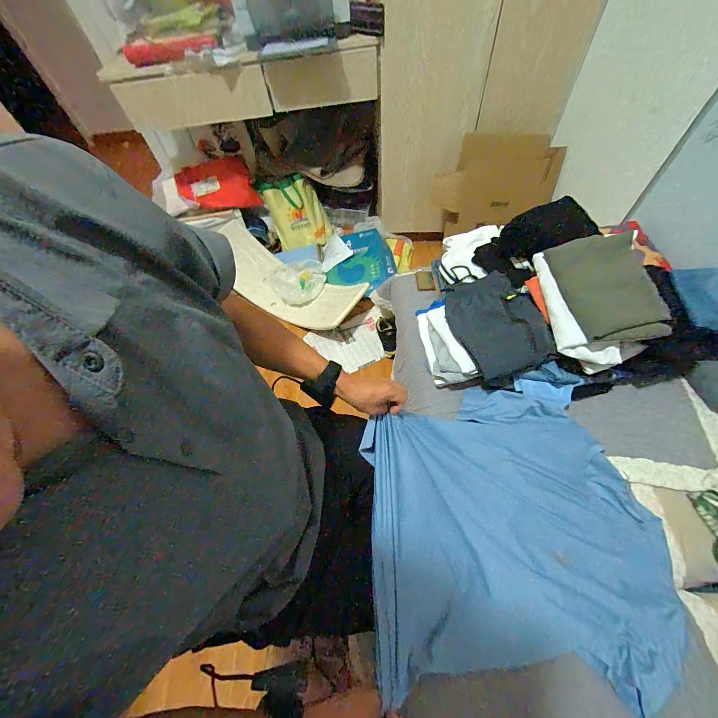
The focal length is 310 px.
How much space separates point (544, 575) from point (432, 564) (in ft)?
0.652

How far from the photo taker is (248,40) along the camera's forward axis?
3.321 ft

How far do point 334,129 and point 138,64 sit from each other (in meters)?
0.701

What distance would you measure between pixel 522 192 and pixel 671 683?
1.418 metres

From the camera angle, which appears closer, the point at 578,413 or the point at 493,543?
the point at 493,543

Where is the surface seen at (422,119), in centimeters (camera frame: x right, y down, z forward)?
(24.5, -92.4, 118.8)

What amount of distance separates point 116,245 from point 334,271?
1.367m

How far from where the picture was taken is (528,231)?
30.35 inches

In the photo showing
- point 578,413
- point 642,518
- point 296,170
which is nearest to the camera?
point 642,518

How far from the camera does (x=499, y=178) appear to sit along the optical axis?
1.241m

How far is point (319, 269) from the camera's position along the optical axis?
1462 millimetres

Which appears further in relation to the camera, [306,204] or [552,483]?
[306,204]

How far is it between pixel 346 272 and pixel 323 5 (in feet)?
2.908

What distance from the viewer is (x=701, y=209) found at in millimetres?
775

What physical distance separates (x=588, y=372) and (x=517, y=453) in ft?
0.716

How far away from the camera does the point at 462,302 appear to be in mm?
770

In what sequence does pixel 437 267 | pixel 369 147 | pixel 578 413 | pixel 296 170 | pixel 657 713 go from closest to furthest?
pixel 657 713 < pixel 578 413 < pixel 437 267 < pixel 369 147 < pixel 296 170

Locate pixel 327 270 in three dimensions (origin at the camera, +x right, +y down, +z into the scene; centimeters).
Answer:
(-16.2, -45.2, 157.1)

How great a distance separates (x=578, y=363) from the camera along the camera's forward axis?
24.84 inches

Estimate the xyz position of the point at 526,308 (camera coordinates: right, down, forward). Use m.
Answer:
(0.378, -0.115, 0.695)

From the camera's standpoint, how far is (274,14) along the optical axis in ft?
3.162

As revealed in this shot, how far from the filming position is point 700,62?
76.4cm
